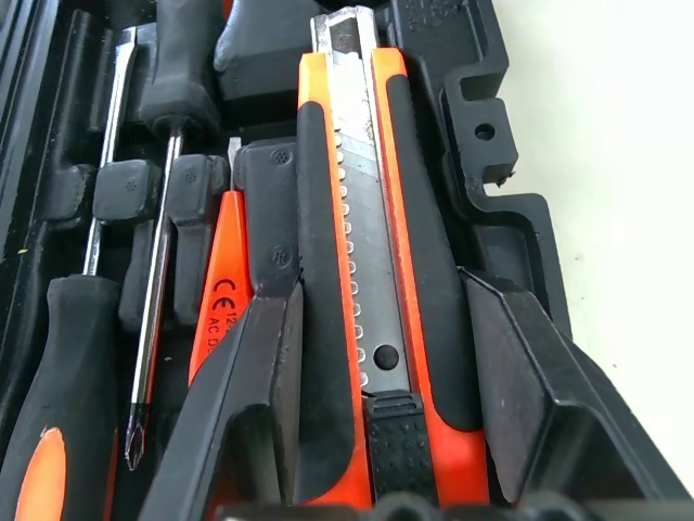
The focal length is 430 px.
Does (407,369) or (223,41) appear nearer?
(407,369)

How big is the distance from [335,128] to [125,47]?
100mm

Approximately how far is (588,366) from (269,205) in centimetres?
8.3

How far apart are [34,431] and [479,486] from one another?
0.329ft

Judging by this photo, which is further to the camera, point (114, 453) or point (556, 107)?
point (556, 107)

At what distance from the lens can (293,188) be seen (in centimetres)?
11.6

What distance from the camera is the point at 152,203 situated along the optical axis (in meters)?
0.123

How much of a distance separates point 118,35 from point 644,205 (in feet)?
0.623

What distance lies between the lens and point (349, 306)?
0.088m

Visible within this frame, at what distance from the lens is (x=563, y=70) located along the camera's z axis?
5.84 inches

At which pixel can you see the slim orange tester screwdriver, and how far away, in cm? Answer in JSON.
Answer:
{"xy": [221, 277], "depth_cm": 11.2}

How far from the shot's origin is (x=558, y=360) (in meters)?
0.062

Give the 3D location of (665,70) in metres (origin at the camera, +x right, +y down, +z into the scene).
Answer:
(0.107, -0.064, 0.142)

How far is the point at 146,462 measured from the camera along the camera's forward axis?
107 millimetres

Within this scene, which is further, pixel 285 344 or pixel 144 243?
pixel 144 243

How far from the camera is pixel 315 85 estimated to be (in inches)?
4.24

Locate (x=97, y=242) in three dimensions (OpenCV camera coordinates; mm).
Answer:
(-73, -6, 125)

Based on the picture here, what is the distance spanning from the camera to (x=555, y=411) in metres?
0.057

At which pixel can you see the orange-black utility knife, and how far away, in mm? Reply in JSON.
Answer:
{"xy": [364, 250], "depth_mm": 96}
